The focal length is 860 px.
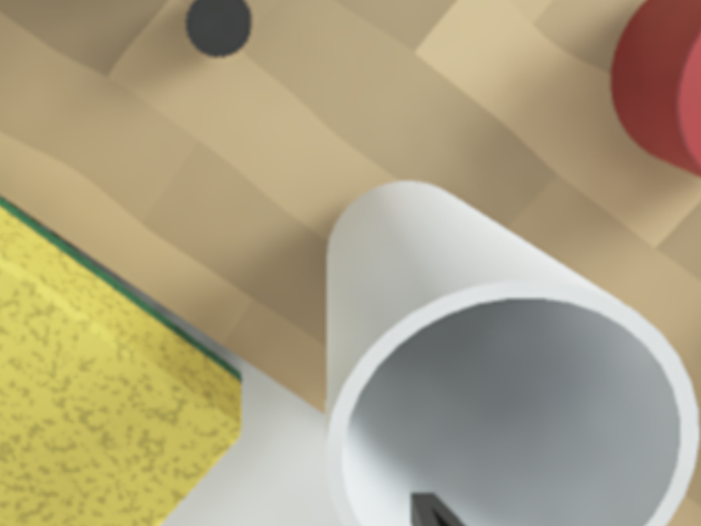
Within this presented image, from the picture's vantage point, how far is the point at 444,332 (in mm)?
256

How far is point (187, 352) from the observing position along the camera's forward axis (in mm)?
251

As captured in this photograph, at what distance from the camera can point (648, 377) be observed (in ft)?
0.545

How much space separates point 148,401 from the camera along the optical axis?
0.231 m

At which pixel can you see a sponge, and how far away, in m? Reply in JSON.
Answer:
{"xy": [16, 379], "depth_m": 0.225}

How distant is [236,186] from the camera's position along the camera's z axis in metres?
0.251

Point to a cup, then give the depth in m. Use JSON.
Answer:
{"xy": [493, 397], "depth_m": 0.221}

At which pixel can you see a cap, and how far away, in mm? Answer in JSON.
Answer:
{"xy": [218, 23], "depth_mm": 214}
